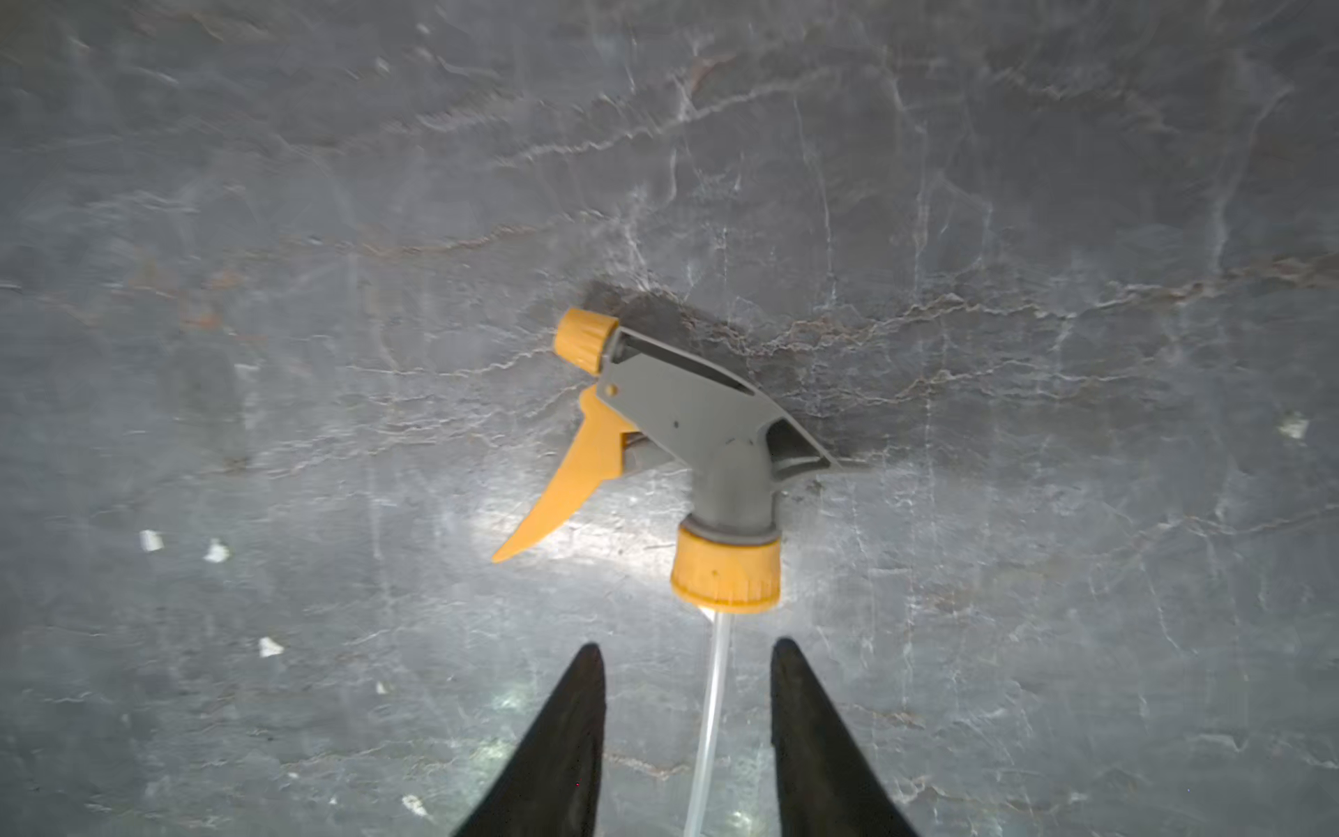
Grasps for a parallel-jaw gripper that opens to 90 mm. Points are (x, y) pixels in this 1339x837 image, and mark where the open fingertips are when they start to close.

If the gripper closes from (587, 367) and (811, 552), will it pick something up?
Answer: No

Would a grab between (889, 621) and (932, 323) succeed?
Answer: No

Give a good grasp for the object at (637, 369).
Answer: [[636, 568], [714, 316]]

